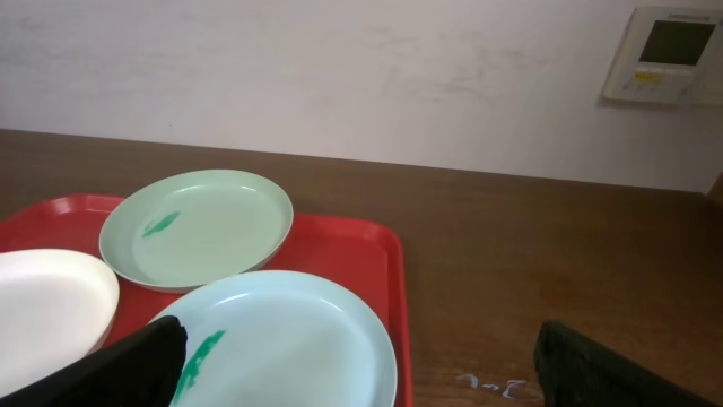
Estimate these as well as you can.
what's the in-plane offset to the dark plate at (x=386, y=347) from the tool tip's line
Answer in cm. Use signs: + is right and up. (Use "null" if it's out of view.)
null
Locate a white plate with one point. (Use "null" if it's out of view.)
(x=45, y=299)
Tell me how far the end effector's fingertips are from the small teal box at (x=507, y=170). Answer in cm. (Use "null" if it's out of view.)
null
